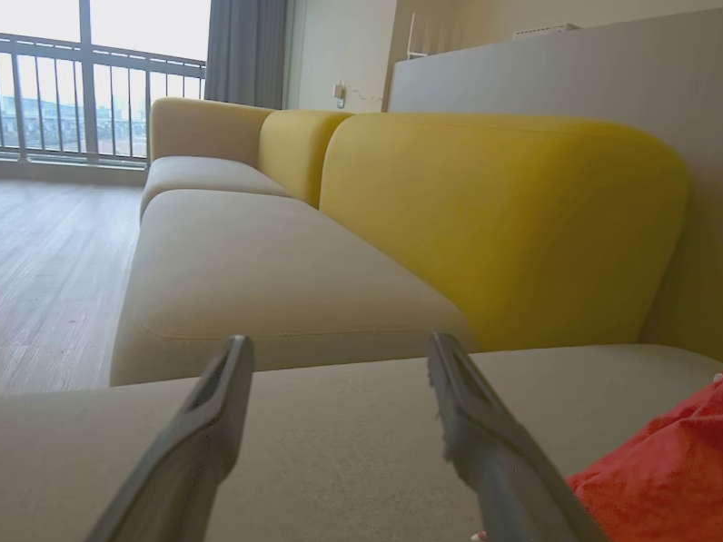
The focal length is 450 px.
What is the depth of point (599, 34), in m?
0.91
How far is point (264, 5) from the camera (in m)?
3.29
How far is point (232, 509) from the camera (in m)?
0.27
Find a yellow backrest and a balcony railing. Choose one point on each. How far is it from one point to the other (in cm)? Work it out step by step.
Yellow backrest: pixel (520, 205), depth ≈ 71.9 cm
Balcony railing: pixel (44, 98), depth ≈ 325.3 cm
Gap across the image ≈ 287.8 cm
Depth gap = 325.3 - 71.9 = 253.4 cm
Distance = sqrt(gap across the image^2 + depth gap^2) = sqrt(287.8^2 + 253.4^2) = 383.5 cm
